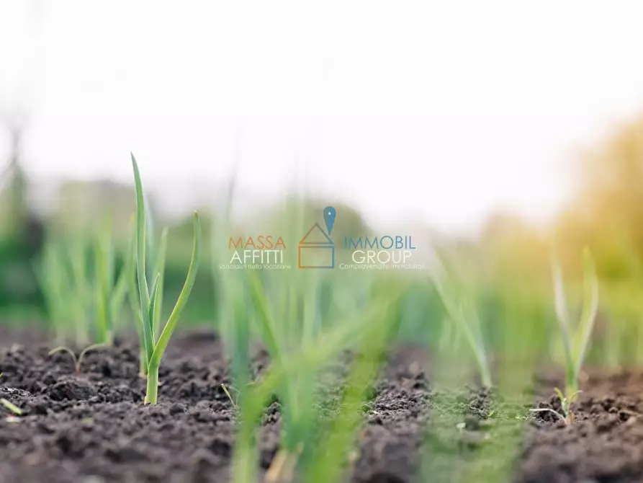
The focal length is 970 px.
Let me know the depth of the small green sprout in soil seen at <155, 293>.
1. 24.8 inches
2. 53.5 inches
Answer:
1. 24.8 inches
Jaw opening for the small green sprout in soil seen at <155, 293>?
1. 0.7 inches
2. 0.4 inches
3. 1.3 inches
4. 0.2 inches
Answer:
3. 1.3 inches
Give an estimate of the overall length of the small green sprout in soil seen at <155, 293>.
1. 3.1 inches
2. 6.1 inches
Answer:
2. 6.1 inches
